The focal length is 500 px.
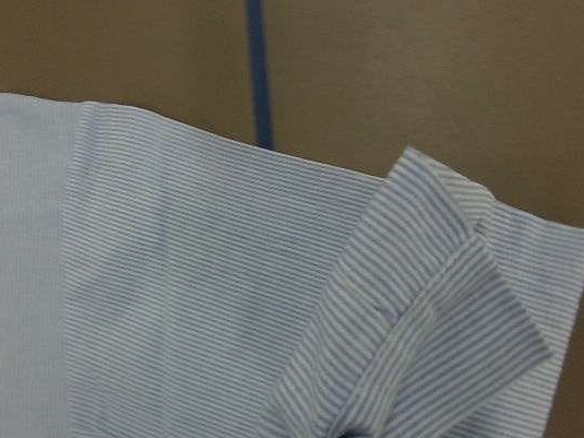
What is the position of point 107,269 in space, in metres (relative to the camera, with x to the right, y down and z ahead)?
(-0.105, 0.029, 0.283)

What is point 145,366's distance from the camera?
27.0cm

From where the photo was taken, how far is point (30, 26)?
0.325m

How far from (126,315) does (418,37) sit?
222mm

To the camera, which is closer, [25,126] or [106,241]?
[106,241]

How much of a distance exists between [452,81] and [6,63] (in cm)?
27.6

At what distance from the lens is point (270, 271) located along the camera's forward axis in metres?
0.270

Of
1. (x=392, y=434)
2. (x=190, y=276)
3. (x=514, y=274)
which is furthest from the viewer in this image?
(x=190, y=276)

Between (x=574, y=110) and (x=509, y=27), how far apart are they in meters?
0.056

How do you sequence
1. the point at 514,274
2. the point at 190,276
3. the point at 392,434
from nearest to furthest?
the point at 392,434
the point at 514,274
the point at 190,276

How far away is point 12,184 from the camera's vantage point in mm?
306

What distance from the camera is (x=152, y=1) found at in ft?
1.026

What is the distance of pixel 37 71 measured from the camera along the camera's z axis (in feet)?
1.042

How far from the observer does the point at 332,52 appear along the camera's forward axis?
28.7cm

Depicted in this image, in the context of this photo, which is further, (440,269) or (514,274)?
(514,274)

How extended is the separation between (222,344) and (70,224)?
116mm

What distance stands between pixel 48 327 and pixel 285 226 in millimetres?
148

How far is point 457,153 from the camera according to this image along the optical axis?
0.872 ft

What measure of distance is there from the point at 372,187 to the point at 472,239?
0.114m

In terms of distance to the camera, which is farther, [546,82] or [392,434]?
[546,82]

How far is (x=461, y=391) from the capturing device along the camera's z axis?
157 mm

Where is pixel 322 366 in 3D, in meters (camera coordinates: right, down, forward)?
(0.009, 0.046, 0.155)

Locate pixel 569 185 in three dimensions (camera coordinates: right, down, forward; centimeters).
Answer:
(13.7, -1.7, 25.4)
